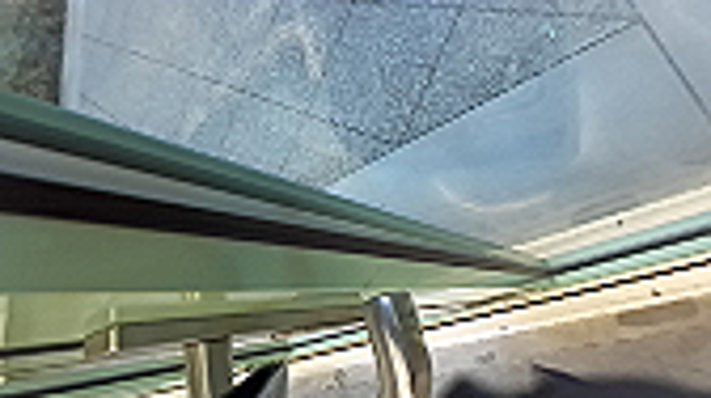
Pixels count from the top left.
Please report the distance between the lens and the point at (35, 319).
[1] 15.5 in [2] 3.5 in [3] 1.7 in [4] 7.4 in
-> 4
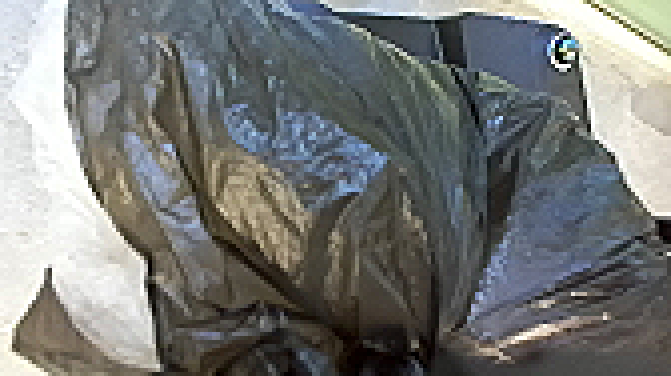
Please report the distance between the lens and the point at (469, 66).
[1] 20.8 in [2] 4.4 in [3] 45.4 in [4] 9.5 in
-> 1
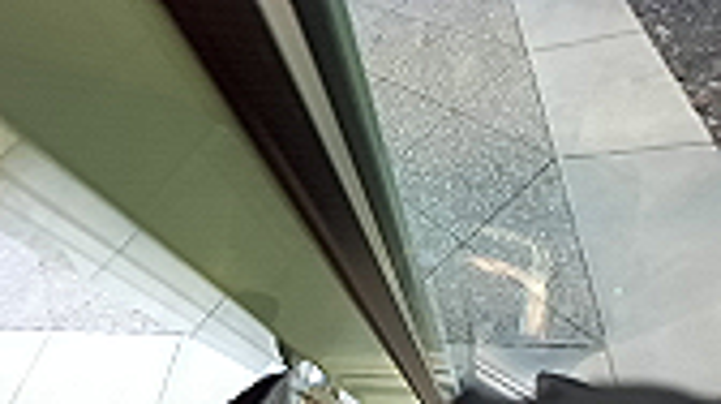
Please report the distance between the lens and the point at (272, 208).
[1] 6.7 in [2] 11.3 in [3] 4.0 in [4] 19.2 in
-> 1
